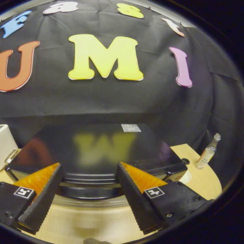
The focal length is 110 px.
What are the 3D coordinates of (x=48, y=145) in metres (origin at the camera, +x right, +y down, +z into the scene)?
(-0.148, 0.057, 0.181)

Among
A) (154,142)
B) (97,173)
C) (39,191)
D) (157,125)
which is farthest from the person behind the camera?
(157,125)

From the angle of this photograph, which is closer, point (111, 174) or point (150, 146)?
point (111, 174)

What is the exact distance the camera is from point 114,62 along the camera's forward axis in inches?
17.16

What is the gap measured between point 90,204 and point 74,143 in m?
0.19

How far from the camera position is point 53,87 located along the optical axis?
378 mm

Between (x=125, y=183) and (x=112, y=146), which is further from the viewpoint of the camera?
(x=112, y=146)

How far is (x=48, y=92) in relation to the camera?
374 millimetres

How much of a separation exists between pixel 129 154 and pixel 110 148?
0.133 ft

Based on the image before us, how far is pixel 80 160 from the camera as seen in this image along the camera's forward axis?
160 millimetres

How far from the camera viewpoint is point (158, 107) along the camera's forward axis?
0.56 m

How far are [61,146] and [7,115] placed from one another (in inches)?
18.18

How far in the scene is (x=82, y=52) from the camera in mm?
376

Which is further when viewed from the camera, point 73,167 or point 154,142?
point 154,142

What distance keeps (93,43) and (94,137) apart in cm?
49.4

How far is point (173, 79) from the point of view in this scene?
535 millimetres

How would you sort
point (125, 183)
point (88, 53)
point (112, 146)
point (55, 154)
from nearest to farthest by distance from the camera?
point (125, 183)
point (55, 154)
point (112, 146)
point (88, 53)

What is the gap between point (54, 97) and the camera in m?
0.39

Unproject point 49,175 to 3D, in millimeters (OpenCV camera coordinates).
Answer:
(-78, 73, 89)

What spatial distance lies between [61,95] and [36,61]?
0.25m

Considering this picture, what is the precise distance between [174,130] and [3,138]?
0.93m

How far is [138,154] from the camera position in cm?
19.3

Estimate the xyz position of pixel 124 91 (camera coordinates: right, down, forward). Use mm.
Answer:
(14, -158, 481)
